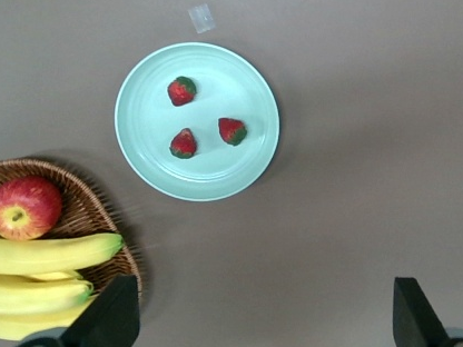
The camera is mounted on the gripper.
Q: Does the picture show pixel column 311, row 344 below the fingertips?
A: Yes.
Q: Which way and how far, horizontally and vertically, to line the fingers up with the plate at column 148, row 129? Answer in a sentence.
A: The gripper is lined up with the plate at column 148, row 129 once it moves 173 millimeters left and 21 millimeters up.
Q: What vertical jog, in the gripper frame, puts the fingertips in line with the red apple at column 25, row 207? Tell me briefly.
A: Go 63 millimeters down.
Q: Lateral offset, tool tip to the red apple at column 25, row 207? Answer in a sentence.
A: The left/right displacement of the red apple at column 25, row 207 relative to the tool tip is 299 millimeters left.
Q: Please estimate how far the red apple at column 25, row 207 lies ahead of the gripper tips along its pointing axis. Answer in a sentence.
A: The axial distance from the jaws to the red apple at column 25, row 207 is 320 millimeters.
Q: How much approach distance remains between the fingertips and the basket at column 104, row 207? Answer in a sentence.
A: Moving straight along its axis, the tool tip reaches the level of the basket at column 104, row 207 after 361 millimeters.
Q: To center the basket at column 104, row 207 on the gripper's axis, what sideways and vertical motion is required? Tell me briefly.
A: Move the gripper 226 millimeters left and 74 millimeters down.
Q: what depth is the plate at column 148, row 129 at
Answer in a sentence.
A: Seen from the camera, the plate at column 148, row 129 lies at a depth of 538 millimeters.
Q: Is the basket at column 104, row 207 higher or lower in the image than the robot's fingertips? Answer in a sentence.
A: In the image, the basket at column 104, row 207 appears higher than the robot's fingertips.
